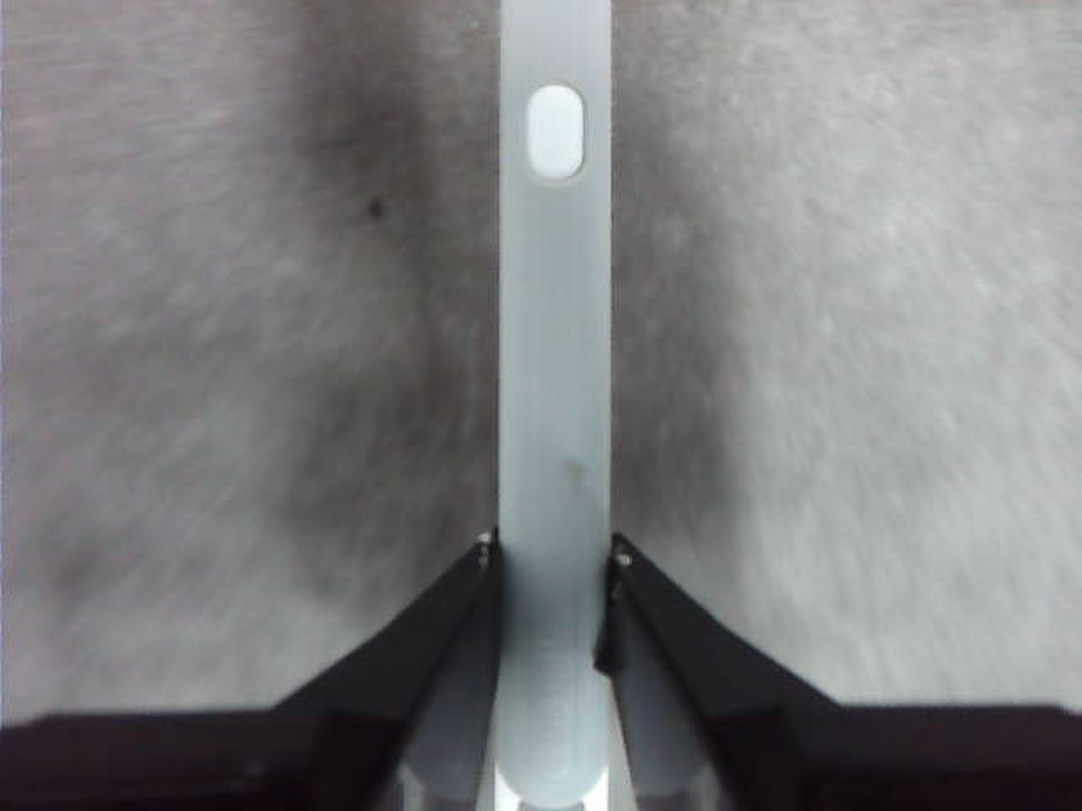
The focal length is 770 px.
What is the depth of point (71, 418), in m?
0.153
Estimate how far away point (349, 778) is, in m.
0.063
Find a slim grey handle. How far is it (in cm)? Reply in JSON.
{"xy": [555, 337], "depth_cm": 11.8}
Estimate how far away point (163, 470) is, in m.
0.154
